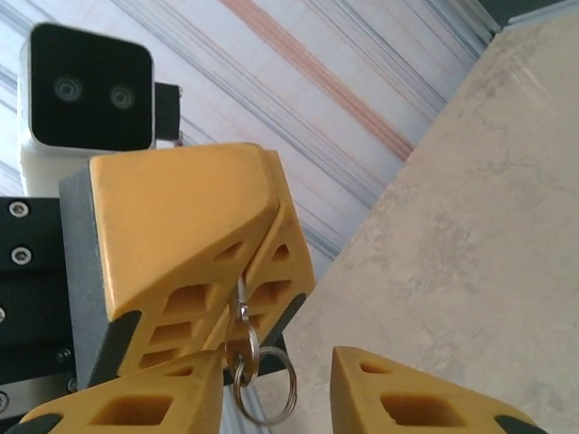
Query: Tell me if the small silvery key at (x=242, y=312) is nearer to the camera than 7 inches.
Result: Yes
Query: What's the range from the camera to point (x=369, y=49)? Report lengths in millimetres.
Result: It's about 715 millimetres away.
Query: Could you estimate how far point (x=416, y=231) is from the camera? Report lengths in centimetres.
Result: Depth: 57.4 centimetres.
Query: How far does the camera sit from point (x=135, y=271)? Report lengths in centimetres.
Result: I'd estimate 7.7 centimetres.
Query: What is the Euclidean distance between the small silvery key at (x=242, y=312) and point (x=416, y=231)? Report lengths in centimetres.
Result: Roughly 51.3 centimetres.
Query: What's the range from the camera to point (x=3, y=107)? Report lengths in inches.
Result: Maybe 22.9 inches.
